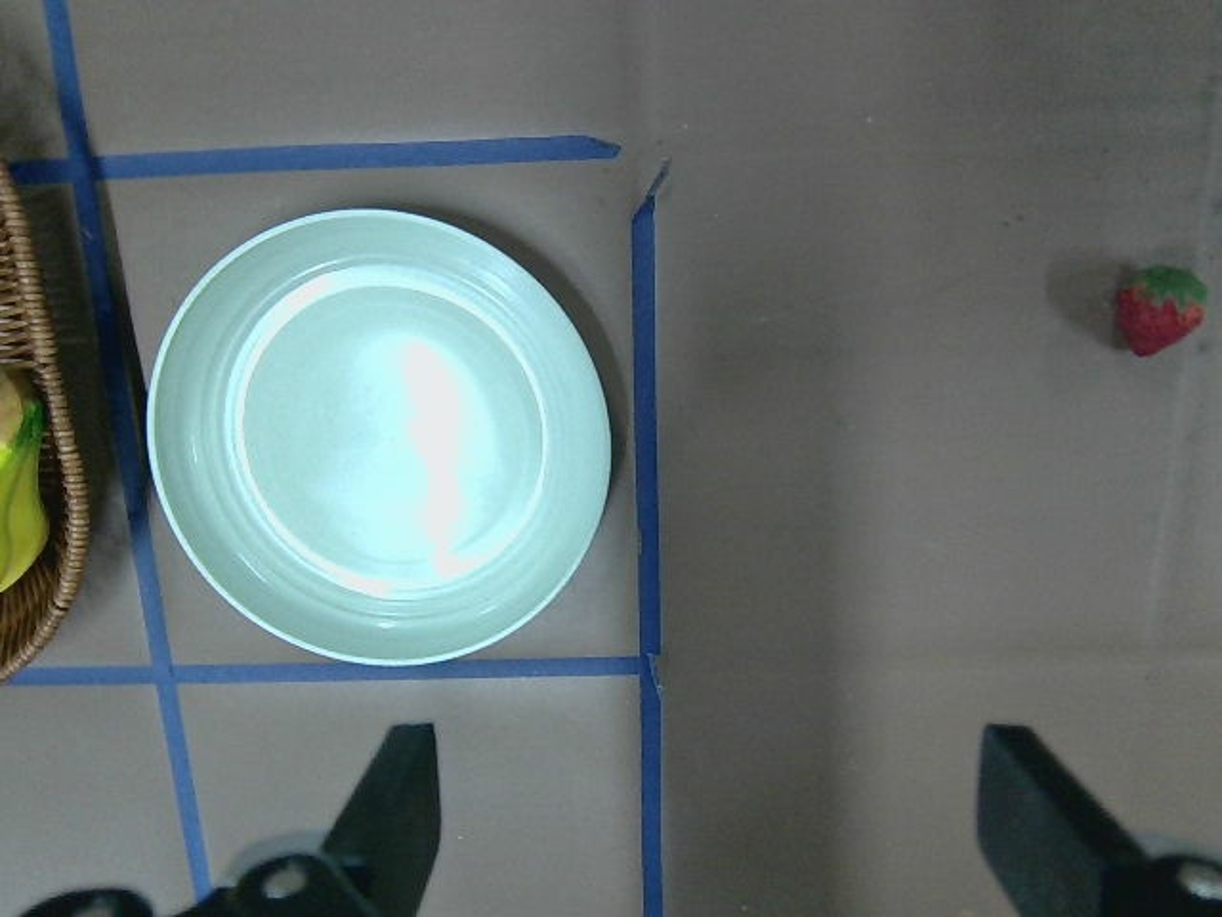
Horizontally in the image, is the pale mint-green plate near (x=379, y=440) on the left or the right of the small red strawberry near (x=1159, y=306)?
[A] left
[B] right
[A]

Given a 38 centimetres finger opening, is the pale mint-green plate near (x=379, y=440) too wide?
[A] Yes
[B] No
[B]

